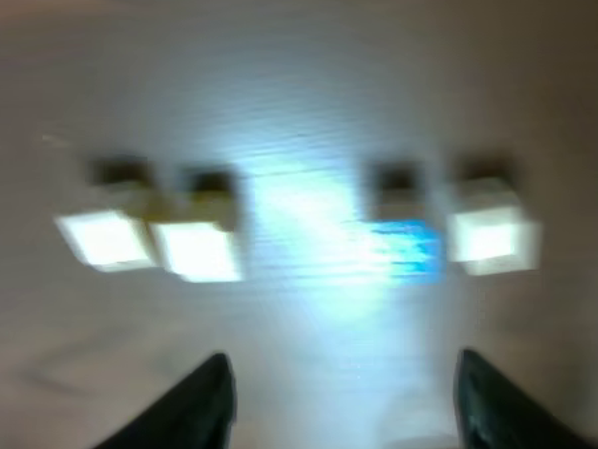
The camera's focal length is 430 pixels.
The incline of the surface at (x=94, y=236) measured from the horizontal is 7 degrees.
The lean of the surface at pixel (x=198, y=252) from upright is 89 degrees.
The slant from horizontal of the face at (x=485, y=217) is 80 degrees.
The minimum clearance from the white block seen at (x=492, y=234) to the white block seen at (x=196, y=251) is 107 millimetres.
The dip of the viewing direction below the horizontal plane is 57 degrees.
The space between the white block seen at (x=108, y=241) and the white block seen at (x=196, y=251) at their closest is 11 millimetres.
